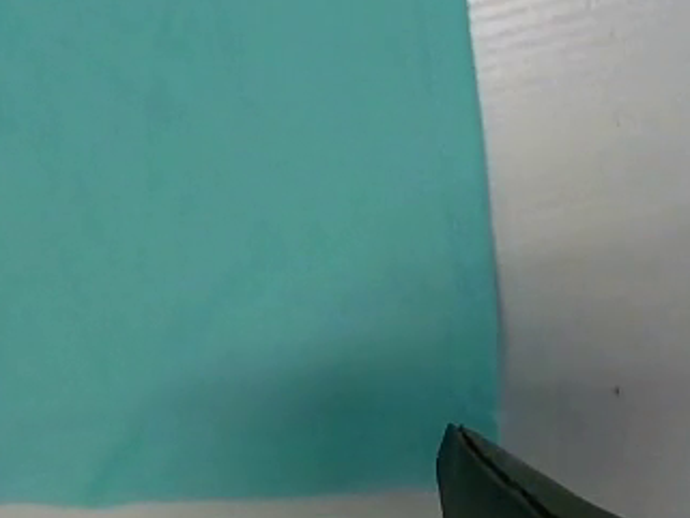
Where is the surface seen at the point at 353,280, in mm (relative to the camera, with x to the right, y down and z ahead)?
(2, 7, 251)

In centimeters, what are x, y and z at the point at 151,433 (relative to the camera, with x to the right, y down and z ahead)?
(-6.3, 5.7, 26.7)

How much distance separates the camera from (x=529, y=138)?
0.784ft

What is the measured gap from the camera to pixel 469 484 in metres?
0.13

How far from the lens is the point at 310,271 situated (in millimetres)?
252

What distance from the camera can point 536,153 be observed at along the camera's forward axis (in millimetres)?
239

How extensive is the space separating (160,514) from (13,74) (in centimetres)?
14.9

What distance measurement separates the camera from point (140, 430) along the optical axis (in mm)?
267

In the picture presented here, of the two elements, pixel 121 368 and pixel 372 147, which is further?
pixel 121 368

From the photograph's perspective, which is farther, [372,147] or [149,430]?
[149,430]

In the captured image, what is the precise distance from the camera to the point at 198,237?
0.837 ft

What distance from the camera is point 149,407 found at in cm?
26.6

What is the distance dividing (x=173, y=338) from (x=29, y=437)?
66mm

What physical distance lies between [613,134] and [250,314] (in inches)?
4.43

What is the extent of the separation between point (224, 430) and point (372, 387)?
0.05m

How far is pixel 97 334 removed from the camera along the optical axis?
0.868 ft

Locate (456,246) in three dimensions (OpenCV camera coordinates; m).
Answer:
(0.031, -0.003, 0.245)

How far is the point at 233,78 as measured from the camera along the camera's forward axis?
247 mm

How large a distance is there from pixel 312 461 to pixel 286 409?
1.8 centimetres
